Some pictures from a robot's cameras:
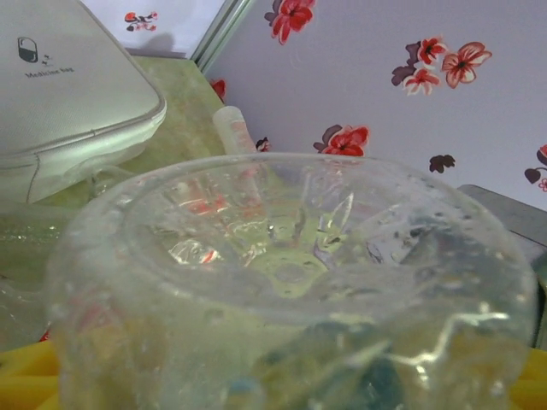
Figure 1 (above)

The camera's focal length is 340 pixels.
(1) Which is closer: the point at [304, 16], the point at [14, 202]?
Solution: the point at [14, 202]
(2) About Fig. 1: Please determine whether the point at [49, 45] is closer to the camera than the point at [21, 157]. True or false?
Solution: false
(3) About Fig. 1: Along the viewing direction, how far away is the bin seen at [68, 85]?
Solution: 374 mm
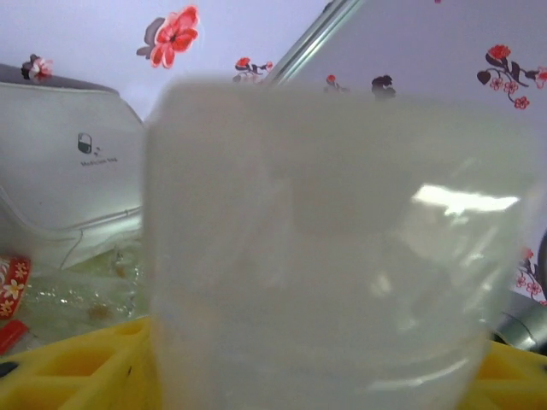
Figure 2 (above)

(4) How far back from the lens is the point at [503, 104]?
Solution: 561 mm
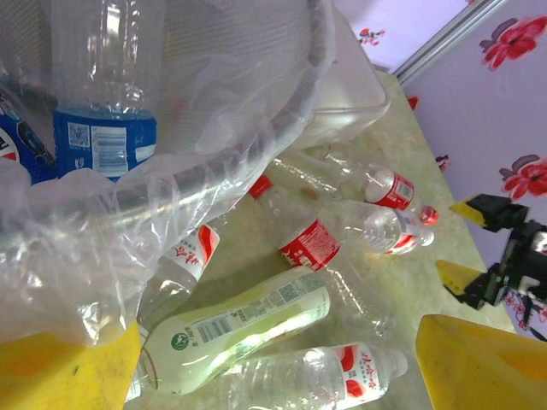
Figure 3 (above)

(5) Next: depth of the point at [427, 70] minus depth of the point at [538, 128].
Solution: 174 mm
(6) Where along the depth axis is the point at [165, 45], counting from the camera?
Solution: 226 mm
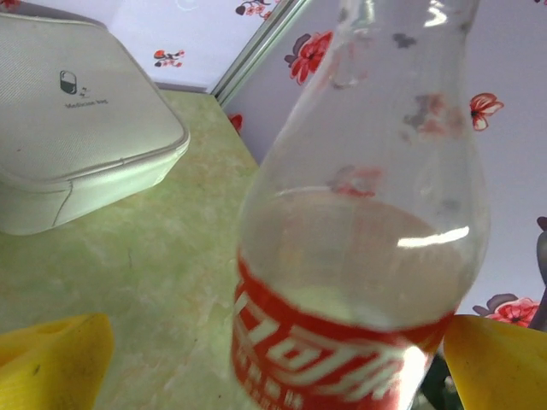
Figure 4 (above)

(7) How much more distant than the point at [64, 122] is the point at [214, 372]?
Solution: 60 mm
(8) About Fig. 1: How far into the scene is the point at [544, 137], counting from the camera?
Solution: 495 mm
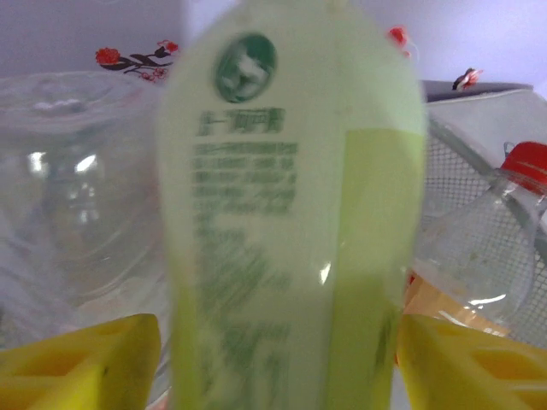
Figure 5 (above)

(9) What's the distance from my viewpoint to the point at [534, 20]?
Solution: 420 mm
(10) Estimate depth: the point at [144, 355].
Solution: 82 mm
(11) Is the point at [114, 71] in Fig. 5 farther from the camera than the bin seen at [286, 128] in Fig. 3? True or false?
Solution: true
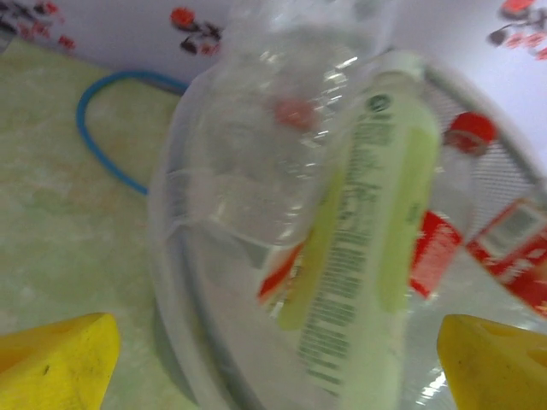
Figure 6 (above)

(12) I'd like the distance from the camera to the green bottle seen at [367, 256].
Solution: 156 mm
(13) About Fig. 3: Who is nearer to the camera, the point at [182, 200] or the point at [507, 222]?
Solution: the point at [182, 200]
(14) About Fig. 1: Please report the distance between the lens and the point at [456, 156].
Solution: 563 mm
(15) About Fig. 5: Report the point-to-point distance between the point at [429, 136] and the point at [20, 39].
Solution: 435 mm
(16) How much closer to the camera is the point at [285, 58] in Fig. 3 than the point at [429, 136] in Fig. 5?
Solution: 40 mm
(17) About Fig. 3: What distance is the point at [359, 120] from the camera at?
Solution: 514 mm
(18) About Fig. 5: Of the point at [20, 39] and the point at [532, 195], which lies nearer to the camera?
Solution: the point at [532, 195]
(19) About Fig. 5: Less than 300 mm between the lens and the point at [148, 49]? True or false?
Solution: false
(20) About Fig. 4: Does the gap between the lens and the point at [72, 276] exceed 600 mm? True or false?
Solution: false
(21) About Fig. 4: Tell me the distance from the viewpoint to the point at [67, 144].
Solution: 344 mm
